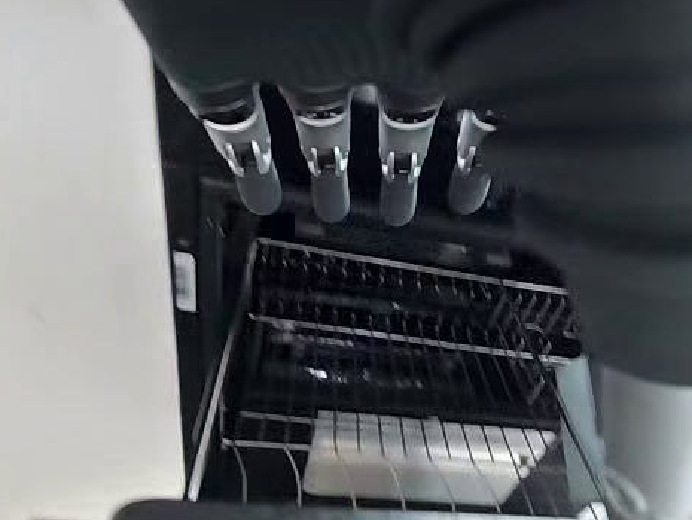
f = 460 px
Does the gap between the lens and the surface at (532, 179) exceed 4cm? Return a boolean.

True

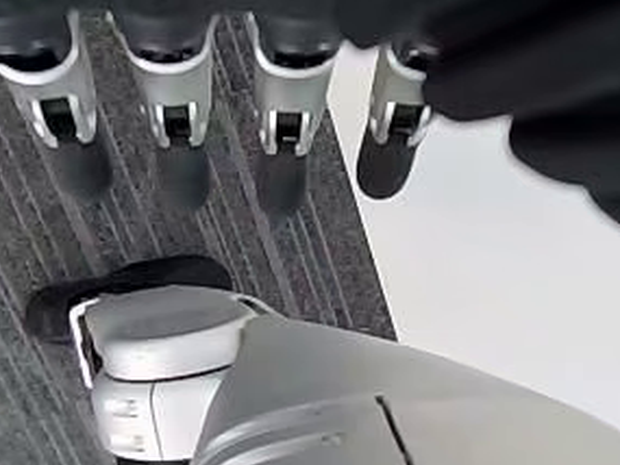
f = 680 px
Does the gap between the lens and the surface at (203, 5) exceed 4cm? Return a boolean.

True

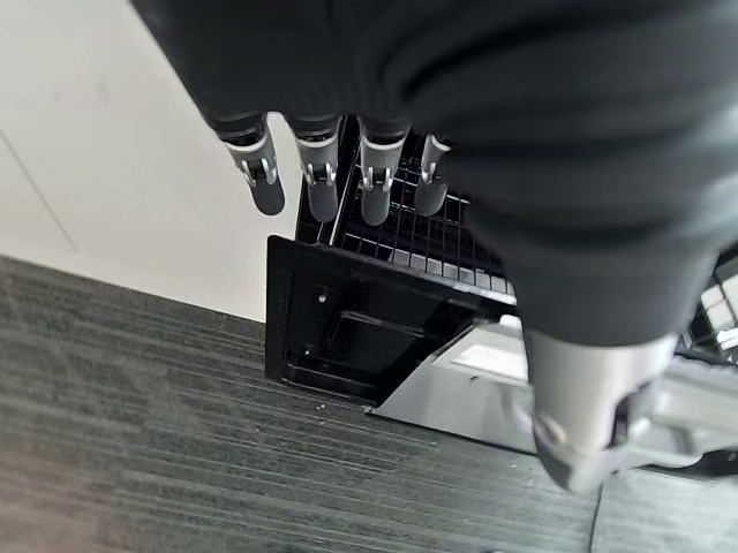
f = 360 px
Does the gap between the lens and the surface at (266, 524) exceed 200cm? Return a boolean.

False

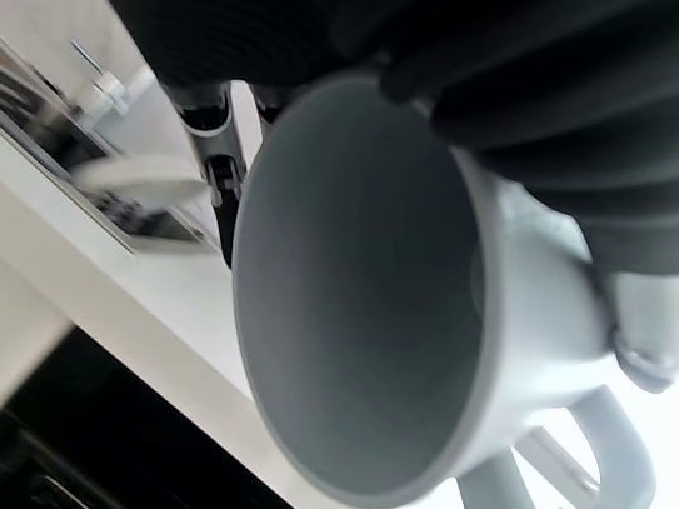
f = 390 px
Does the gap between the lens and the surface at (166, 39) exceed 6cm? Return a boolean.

True

